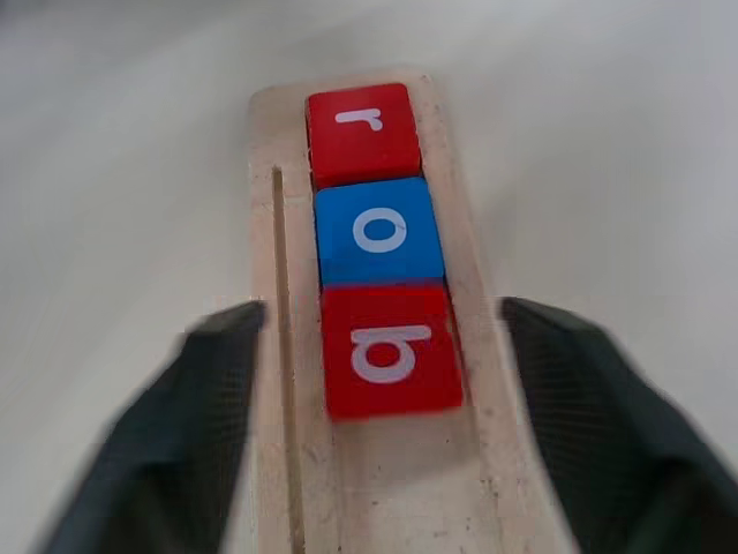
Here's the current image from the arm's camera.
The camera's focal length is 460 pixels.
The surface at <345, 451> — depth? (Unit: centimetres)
10.4 cm
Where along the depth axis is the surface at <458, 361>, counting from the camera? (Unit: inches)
4.2 in
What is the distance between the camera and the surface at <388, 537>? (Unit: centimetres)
9.8 cm
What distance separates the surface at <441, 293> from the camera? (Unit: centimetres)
10.8 cm
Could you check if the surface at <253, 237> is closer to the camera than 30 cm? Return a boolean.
true
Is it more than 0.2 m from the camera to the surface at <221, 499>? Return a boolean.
false
